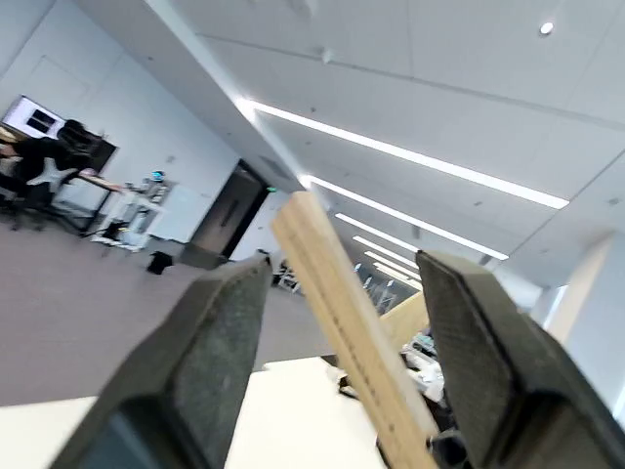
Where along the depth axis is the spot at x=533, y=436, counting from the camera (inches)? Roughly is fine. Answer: about 2in
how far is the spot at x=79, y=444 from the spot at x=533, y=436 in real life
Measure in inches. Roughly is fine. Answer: about 3in
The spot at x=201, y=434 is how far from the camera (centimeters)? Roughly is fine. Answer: about 6cm
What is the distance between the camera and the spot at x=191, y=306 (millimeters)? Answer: about 64mm
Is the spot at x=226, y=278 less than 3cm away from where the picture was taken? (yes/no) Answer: no
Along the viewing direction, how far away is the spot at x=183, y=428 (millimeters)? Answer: about 52mm
